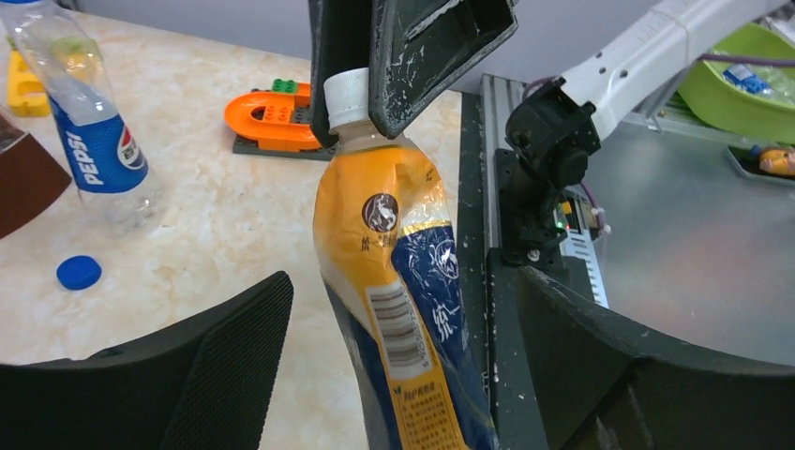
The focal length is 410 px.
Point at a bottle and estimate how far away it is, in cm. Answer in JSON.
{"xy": [382, 224], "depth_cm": 13.5}
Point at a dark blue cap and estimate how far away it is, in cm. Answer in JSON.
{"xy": [78, 272], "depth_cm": 35.1}
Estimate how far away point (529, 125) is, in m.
0.404
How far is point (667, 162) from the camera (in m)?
0.635
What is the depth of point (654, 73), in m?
0.374
